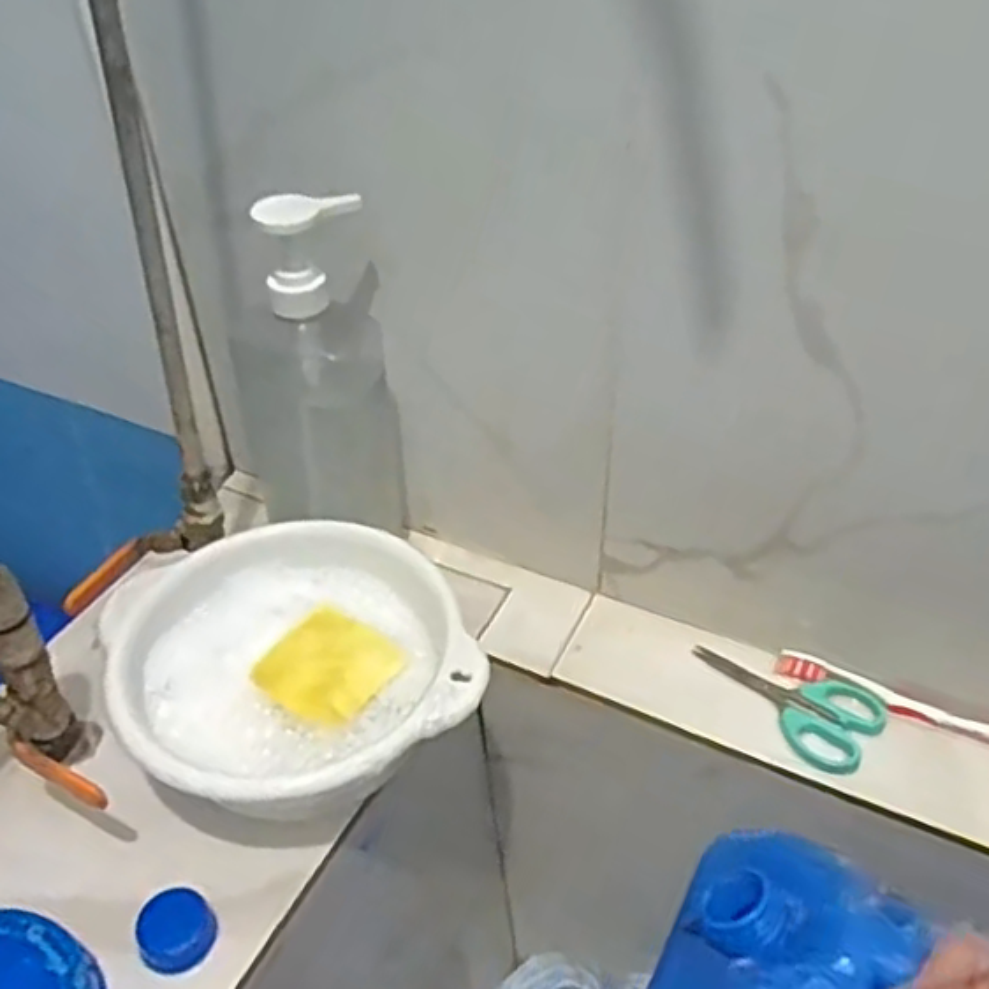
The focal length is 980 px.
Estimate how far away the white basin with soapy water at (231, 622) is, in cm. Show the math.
Edges: (104, 669), (489, 669)
Physical size across the line of sight ≈ 23.9 cm
Size in pixels = 489 - 104 = 385 px
Distance = focal length · physical size / size in pixels = 980 · 23.9 / 385 = 60.8 cm
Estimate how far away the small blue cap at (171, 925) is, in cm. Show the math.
Edges: (177, 886), (177, 975)
Physical size across the line of sight ≈ 4.7 cm
Size in pixels = 975 - 886 = 89 px
Distance = focal length · physical size / size in pixels = 980 · 4.7 / 89 = 51.8 cm
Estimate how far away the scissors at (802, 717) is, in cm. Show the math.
Edges: (692, 650), (885, 725)
Physical size across the line of sight ≈ 13.3 cm
Size in pixels = √((885 - 692)² + (725 - 650)²) = 207 px
Distance = focal length · physical size / size in pixels = 980 · 13.3 / 207 = 63.0 cm
